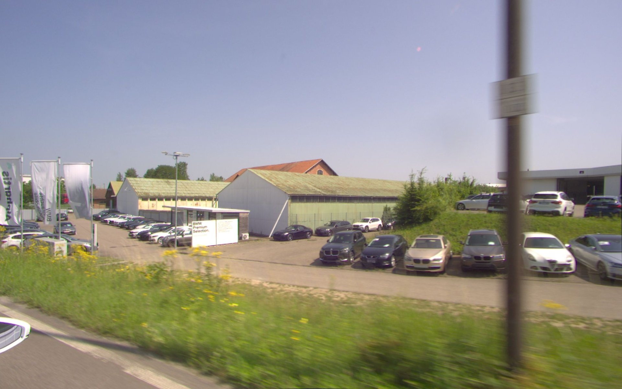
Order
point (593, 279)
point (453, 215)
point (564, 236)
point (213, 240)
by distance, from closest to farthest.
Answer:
point (593, 279) < point (564, 236) < point (453, 215) < point (213, 240)

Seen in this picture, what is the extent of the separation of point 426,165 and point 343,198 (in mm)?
15437

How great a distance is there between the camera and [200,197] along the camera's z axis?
2602 inches

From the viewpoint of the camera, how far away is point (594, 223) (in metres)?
17.8

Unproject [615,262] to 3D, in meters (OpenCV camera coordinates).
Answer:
(11.39, 2.22, 11.91)

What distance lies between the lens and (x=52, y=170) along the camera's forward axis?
18562 mm

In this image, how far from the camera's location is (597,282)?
1220cm

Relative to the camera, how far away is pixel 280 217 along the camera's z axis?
115 ft

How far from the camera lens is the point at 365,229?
1451 inches

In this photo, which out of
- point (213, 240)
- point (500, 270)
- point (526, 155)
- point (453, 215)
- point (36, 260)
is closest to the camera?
point (526, 155)

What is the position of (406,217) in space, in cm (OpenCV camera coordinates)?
(754, 128, 2518)

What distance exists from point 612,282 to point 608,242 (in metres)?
1.96

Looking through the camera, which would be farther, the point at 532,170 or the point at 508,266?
the point at 508,266

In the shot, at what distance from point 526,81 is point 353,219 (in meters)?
39.0

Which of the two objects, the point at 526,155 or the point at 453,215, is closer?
the point at 526,155

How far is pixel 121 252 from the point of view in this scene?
880 inches

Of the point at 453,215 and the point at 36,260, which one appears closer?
the point at 36,260

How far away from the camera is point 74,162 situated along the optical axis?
1969 cm

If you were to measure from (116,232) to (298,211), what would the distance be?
22304mm

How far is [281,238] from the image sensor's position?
95.5 ft

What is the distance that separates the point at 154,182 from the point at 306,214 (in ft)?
147

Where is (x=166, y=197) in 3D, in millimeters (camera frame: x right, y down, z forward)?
(-28103, -483, 61732)

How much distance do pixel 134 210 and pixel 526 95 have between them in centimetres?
6909
